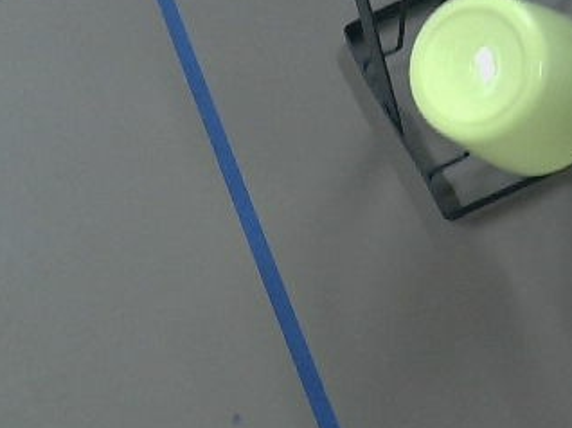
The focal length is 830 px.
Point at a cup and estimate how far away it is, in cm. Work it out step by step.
Position in the image: (511, 78)
Edge pixels: (475, 154), (547, 9)
Size in the image = √((547 − 475)² + (154 − 9)²) = 162 px
Real size ≈ 6.8 cm
Depth = focal length × real size / size in the image = 830 × 6.8 / 162 = 34.8 cm
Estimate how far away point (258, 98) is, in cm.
51.2
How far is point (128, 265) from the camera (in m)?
0.482
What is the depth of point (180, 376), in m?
0.459
